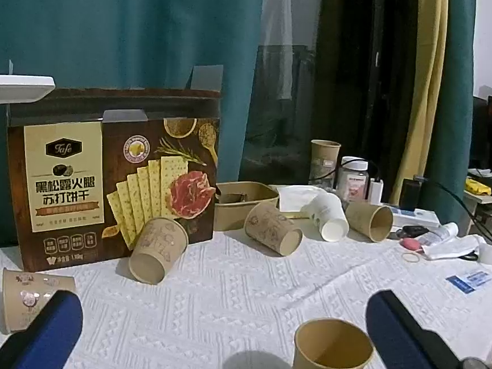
1. Copying the photo's arrangement of the jar at pixel [355, 168] and the tan paper cup at pixel [162, 242] onto a shelf, which side would the tan paper cup at pixel [162, 242] occupy, left or right?
Left
2. Turn the image upside down: which of the jar at pixel [355, 168] or the tan paper cup at pixel [162, 242] would now appear lower?
The jar
3. For a person standing where the camera is and facing the same way, which hand, left or right, is nearer to the white cup at pixel [326, 209]?
Right
4. If the camera faces along -z, as in OpenGL, which would have the smaller z coordinate, the tan paper cup at pixel [162, 242] or the plain brown paper cup at pixel [332, 353]?
The tan paper cup
5. If you subtract the horizontal image position of the white cup at pixel [326, 209] from that of the tan paper cup at pixel [162, 242], measured from the left edge, is the result positive?
No
6. With +z pointing forward from the camera, does the white cup at pixel [326, 209] have the lesser z coordinate compared with the plain brown paper cup at pixel [332, 353]?
No
